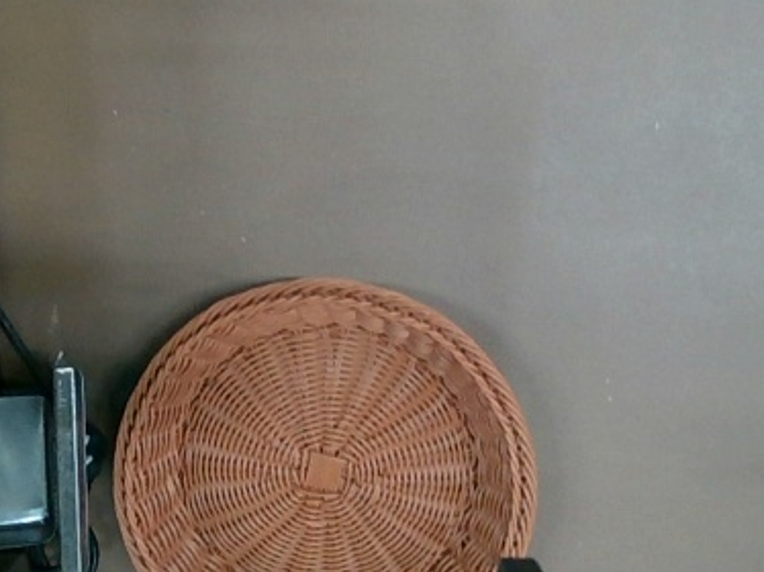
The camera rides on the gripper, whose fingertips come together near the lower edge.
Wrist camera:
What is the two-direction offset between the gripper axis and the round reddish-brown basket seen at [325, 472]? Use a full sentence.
To line the gripper up with the round reddish-brown basket seen at [325, 472] in its own frame, it should move 1.3 centimetres right and 13.0 centimetres down.

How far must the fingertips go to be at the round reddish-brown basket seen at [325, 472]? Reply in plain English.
Straight-line range from the fingertips to the round reddish-brown basket: 41.9 centimetres.

